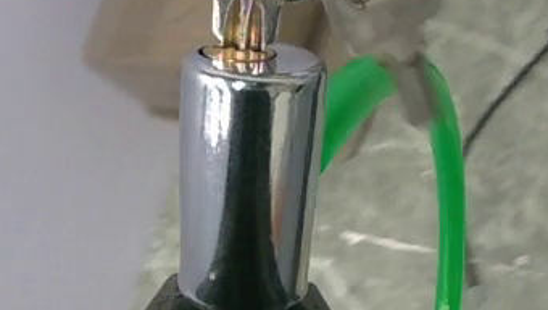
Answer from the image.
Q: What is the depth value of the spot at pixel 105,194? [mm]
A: Approximately 789 mm
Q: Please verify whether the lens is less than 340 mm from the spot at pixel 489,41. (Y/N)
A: N
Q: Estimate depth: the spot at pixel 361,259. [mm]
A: Approximately 638 mm
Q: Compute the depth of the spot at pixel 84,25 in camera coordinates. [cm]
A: Approximately 75.0 cm
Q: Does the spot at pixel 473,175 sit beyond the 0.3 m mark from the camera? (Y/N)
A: Y
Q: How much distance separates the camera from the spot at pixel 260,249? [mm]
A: Approximately 110 mm
